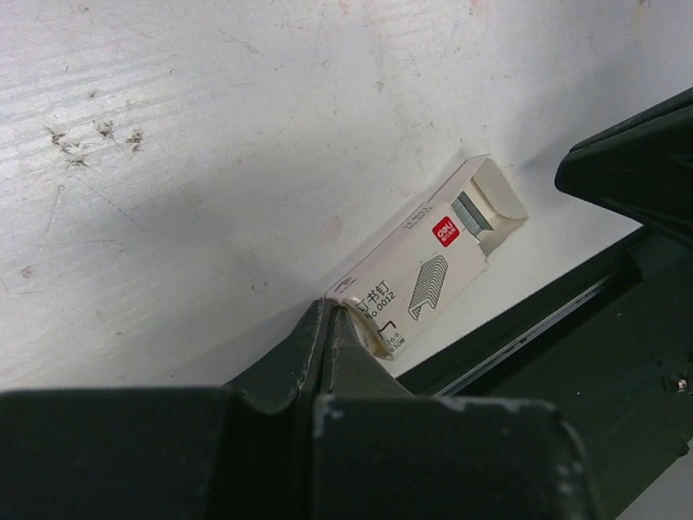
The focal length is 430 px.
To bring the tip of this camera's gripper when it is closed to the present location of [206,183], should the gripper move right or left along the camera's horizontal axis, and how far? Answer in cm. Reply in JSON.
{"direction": "left", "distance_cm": 3.7}

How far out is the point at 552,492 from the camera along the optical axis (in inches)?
1.14

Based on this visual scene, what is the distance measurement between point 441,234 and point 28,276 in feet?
0.411

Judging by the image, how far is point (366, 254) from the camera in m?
0.156

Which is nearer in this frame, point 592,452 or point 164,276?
point 164,276

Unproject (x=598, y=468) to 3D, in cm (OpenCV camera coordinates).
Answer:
(14.3, 11.5, 23.7)

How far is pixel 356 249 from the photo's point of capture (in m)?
0.154

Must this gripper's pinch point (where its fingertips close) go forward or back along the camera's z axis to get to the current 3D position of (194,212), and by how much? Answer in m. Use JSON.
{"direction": "back", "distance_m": 0.020}

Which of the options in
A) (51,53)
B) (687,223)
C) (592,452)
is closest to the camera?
(51,53)

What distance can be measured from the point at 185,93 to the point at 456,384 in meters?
0.157

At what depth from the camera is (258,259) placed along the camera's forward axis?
0.140 meters

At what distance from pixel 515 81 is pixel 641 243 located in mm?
124

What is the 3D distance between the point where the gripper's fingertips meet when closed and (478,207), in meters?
0.070

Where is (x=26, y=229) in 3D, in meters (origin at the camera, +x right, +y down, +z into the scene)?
(-0.085, -0.010, 0.113)

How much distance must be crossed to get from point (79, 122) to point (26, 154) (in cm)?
1.5

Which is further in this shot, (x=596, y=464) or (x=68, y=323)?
(x=596, y=464)

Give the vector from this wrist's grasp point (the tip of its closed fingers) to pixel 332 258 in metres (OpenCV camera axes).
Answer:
(0.001, -0.019, 0.002)

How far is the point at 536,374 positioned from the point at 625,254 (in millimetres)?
84

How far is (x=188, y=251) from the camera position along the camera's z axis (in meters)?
0.131

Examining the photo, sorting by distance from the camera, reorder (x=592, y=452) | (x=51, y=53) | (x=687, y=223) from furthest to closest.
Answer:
1. (x=592, y=452)
2. (x=687, y=223)
3. (x=51, y=53)

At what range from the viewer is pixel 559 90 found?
182 mm

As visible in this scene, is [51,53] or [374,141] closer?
[51,53]

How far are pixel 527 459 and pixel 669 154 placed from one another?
0.443 ft

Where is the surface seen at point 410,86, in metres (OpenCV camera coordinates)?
(0.024, -0.064, 0.153)

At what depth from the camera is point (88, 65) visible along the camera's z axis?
113 mm

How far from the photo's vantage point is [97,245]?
0.120 meters

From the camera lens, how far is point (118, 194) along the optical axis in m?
0.120
